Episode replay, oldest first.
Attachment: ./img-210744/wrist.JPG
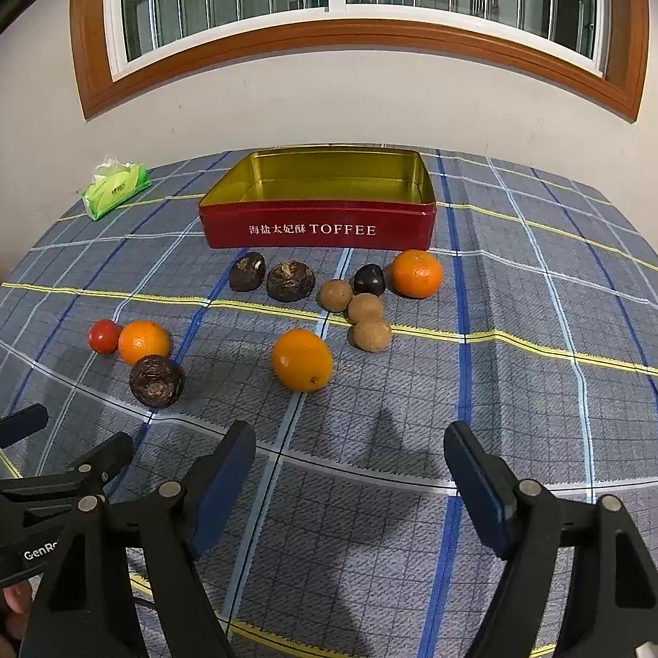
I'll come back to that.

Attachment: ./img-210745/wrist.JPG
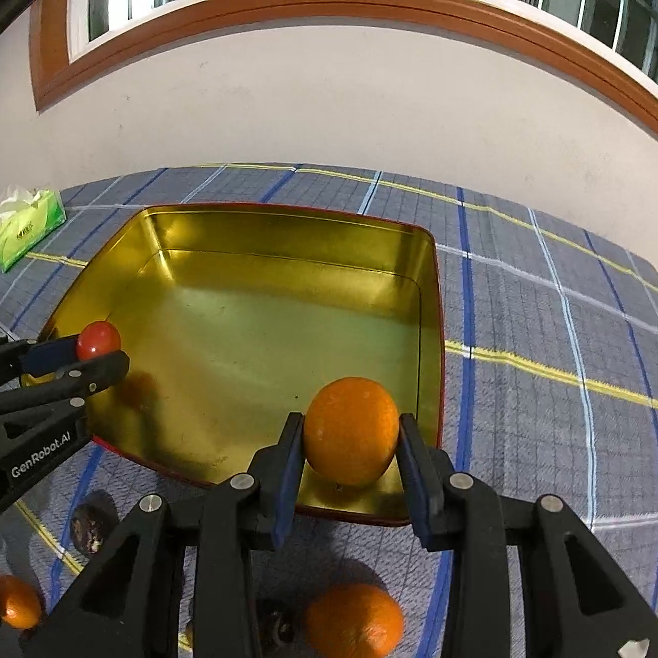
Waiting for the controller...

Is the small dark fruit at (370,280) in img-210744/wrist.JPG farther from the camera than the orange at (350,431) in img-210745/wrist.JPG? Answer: yes
